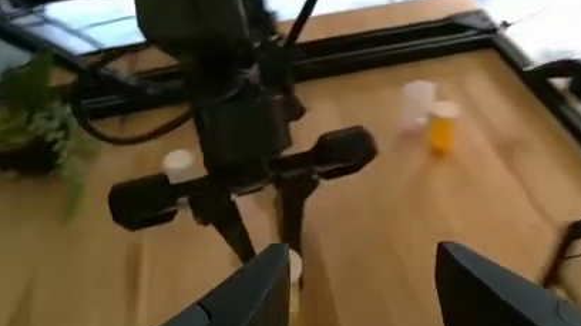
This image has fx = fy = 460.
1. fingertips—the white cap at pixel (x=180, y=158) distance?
39.3 centimeters
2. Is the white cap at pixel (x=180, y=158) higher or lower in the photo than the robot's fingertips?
higher
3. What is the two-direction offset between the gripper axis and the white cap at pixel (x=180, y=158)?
left: 16.0 centimeters, then down: 8.8 centimeters
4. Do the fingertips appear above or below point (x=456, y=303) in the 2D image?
above
